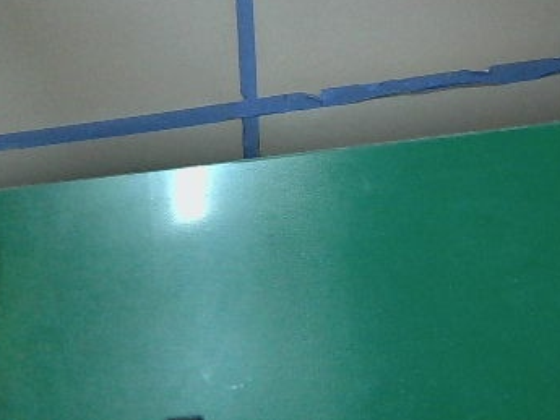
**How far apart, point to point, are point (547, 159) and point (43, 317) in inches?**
9.6

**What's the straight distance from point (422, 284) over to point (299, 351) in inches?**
2.4

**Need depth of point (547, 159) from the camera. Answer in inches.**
11.4

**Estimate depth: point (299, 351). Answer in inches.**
12.8

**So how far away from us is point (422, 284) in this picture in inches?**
12.0

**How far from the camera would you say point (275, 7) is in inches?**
16.3

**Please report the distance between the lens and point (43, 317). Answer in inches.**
14.8

